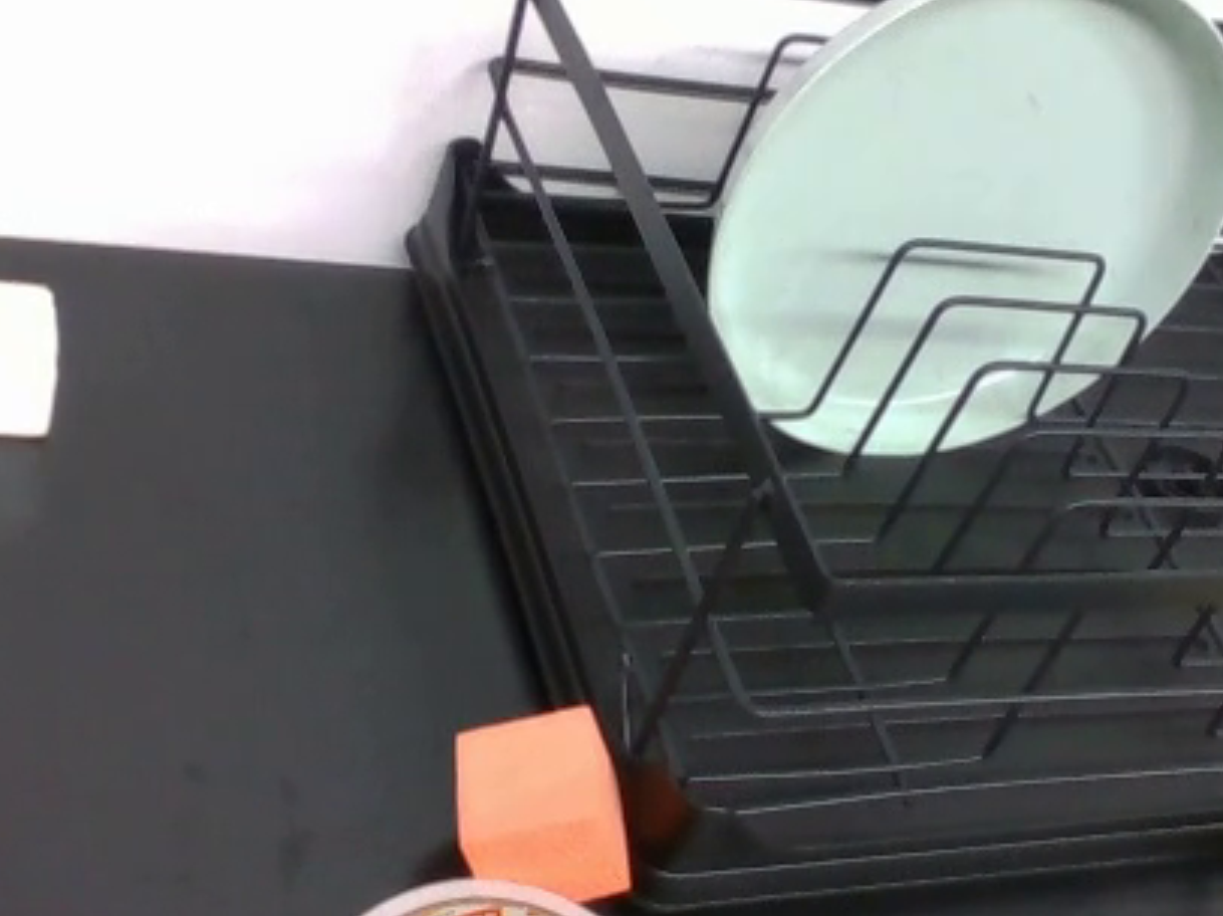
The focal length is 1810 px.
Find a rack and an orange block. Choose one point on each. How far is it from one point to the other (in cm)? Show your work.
Rack: pixel (1079, 598), depth: about 51.0 cm
Orange block: pixel (537, 809), depth: about 48.0 cm
Difference in the image plane: about 15.8 cm
Depth difference = 51.0 - 48.0 = 3.0 cm
Distance = sqrt(difference in the image plane^2 + depth difference^2) = sqrt(15.8^2 + 3.0^2) = 16.1 cm
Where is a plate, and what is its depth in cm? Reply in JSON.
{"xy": [1055, 109], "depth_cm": 61.1}
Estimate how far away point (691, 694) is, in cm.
56.6
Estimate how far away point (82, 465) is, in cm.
55.9
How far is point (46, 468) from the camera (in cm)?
55.3
